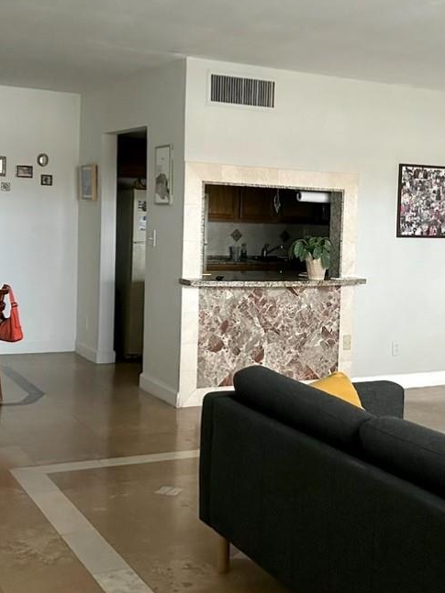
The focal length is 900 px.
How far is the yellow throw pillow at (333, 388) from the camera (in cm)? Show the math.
Edge pixels: (311, 382), (362, 406)
Physical size ~ 22.3 cm
Size in the image = sqrt((362 - 311)**2 + (406 - 382)**2) = 56 px
Depth = focal length * physical size / size in the image = 900 * 22.3 / 56 = 358.4 cm
